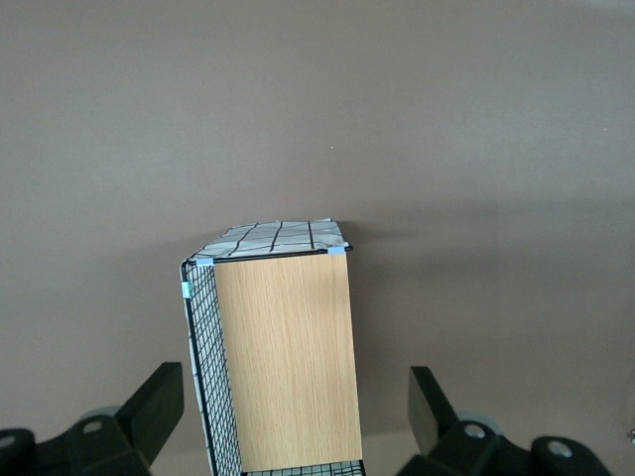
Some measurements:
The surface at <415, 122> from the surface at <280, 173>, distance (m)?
0.206 meters
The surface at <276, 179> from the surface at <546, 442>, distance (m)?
0.498 meters
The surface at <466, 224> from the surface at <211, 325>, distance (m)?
0.390 meters
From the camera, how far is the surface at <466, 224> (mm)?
572 millimeters
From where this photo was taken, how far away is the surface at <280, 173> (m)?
0.554 meters
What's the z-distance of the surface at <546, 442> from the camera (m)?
0.093 meters
